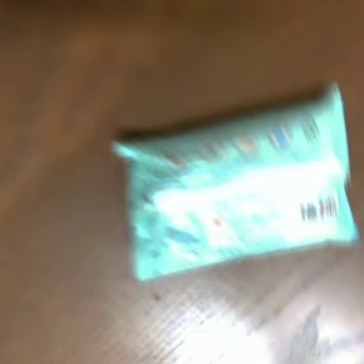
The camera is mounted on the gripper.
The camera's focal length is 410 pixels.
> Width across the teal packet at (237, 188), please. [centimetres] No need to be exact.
About 9 cm, judging by the image.
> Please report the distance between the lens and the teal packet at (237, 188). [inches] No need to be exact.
Roughly 9 in.
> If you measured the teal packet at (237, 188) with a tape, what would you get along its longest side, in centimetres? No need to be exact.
It's about 13 cm long.
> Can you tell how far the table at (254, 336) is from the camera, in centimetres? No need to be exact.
About 27 cm.
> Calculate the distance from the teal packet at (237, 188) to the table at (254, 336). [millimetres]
Straight line: 104 mm.
